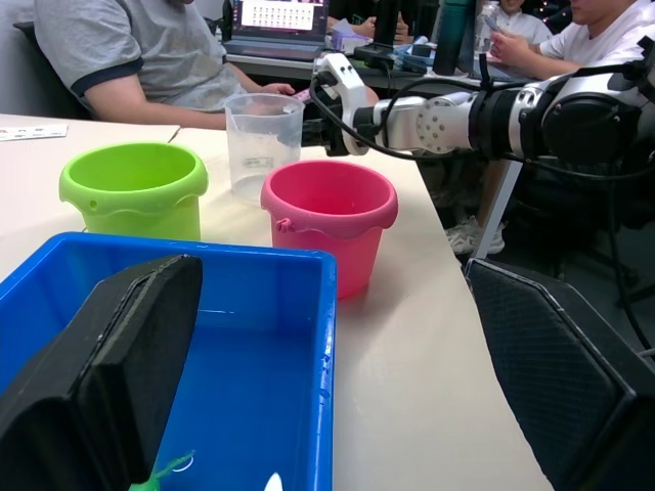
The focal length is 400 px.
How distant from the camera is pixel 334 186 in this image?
1.313ft

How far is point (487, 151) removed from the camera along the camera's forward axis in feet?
1.258

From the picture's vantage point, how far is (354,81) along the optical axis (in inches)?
18.22

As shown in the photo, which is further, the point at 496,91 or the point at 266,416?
the point at 496,91

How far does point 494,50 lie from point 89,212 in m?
1.302

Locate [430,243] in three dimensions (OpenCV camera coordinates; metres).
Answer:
(0.126, -0.002, 0.461)

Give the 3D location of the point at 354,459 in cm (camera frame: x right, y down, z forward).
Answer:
(2.1, 13.1, 24.4)

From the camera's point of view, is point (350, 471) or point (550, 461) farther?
point (350, 471)

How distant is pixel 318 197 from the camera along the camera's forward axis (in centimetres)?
40.4

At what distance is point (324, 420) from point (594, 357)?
0.454 feet

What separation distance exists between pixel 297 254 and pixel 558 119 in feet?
0.773

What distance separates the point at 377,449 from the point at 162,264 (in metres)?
0.221

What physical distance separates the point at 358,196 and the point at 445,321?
145 millimetres

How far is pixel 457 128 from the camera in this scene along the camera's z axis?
0.393 meters

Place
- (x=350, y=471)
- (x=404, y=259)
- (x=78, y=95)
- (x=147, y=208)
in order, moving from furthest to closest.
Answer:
(x=78, y=95) > (x=404, y=259) > (x=147, y=208) > (x=350, y=471)

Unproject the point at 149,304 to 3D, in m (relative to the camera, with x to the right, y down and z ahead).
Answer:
(-0.029, 0.010, 0.068)

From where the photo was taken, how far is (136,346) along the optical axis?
0.203 ft

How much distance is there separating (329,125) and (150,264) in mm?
424

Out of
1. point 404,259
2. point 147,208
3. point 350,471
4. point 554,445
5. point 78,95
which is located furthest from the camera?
point 78,95

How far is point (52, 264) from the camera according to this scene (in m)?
0.264

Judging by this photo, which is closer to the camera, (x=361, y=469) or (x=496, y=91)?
(x=361, y=469)

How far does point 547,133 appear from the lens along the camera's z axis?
0.327 metres

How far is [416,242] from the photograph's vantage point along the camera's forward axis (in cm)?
45.9
